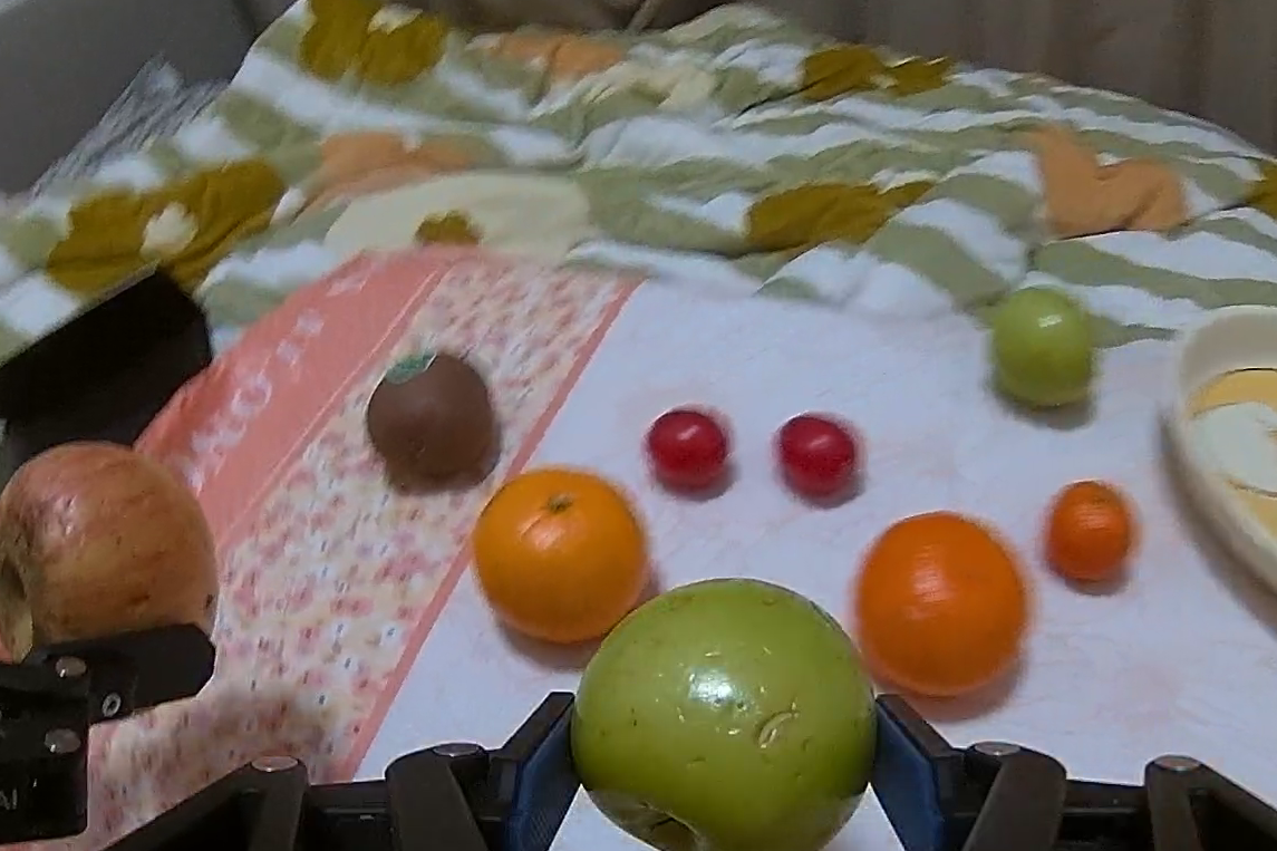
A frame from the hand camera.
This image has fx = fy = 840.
Query: Looking from the camera, where would a wedge on the green apple at pixel <723, 721> stop it from drifting sideways into the bruised apple at pixel <97, 534>, right or left?
Result: Left.
Query: Which side border of the image, right or left, has less space between it and the bruised apple at pixel <97, 534>?
Result: Left.
Query: Viewed upside down, would the green apple at pixel <723, 721> look higher in the photo than the bruised apple at pixel <97, 534>?
Result: Yes.
